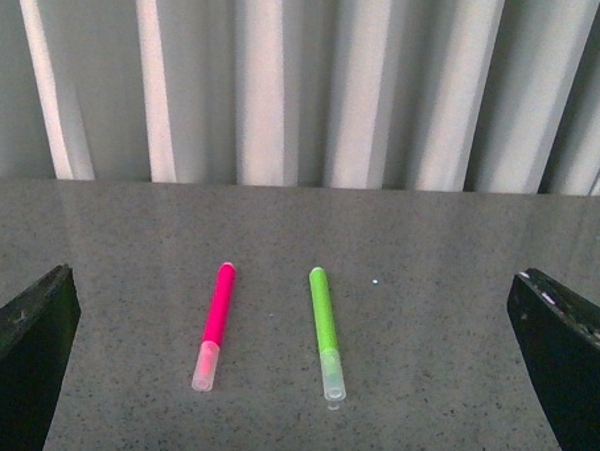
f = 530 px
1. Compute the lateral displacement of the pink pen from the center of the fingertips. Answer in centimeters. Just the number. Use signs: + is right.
-3.2
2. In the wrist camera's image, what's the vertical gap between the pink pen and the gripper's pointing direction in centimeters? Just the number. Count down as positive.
26.1
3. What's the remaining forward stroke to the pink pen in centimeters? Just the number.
22.0
